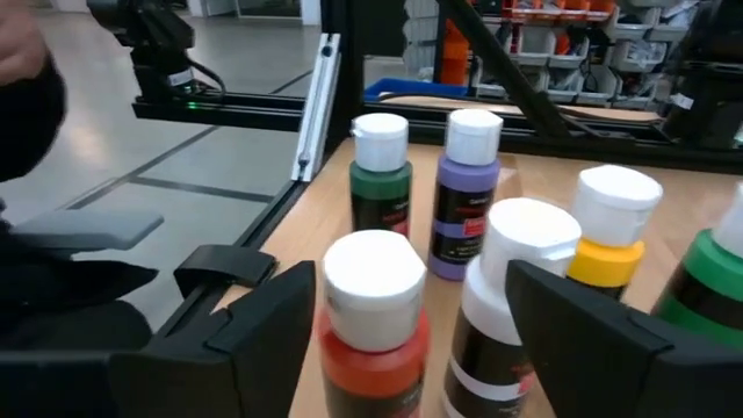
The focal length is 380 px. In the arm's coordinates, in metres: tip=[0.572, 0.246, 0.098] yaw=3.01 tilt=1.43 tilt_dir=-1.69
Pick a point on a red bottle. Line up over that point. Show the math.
Red bottle: pixel (372, 319)
Going straight down, the gripper lands at: (409, 275)
Offset right in the image ~ -0.011 m
Offset up in the image ~ -0.018 m
Image right, in the arm's axes = (cos(yaw), sin(yaw)) = (cos(3.01), sin(3.01)) = (-0.991, 0.131)
Image up, in the arm's axes = (-sin(yaw), cos(yaw)) = (-0.131, -0.991)
Move = offset right * image right + offset up * image up = -0.011 * (-0.991, 0.131) + (-0.018) * (-0.131, -0.991) = (0.013, 0.016) m
New position = tip + move = (0.572, 0.246) + (0.013, 0.016) = (0.585, 0.262) m
Distance to move = sqrt(0.013**2 + 0.016**2) = 0.021 m
Lined up to begin with (within 0.02 m)? 0.021 >= 0.02, so no
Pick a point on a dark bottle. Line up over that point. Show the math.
Dark bottle: pixel (381, 192)
Going straight down, the gripper lands at: (409, 275)
Offset right in the image ~ -0.007 m
Offset up in the image ~ 0.086 m
Image right, in the arm's axes = (cos(yaw), sin(yaw)) = (cos(3.01), sin(3.01)) = (-0.991, 0.131)
Image up, in the arm's axes = (-sin(yaw), cos(yaw)) = (-0.131, -0.991)
Move = offset right * image right + offset up * image up = -0.007 * (-0.991, 0.131) + 0.086 * (-0.131, -0.991) = (-0.004, -0.086) m
New position = tip + move = (0.572, 0.246) + (-0.004, -0.086) = (0.568, 0.160) m
Distance to move = sqrt((-0.004)**2 + (-0.086)**2) = 0.086 m
Lined up to begin with (within 0.02 m)? 0.086 >= 0.02, so no
